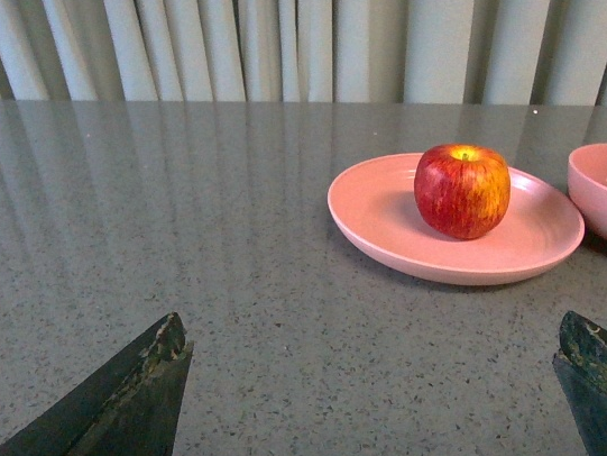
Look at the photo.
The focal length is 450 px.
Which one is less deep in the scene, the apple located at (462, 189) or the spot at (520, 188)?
The apple located at (462, 189)
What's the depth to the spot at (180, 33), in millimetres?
665 millimetres
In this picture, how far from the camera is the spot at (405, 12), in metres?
0.666 metres
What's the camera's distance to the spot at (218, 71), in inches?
27.4 inches
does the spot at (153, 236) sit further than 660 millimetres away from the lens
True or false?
False
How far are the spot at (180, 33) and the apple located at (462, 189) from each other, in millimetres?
532 millimetres
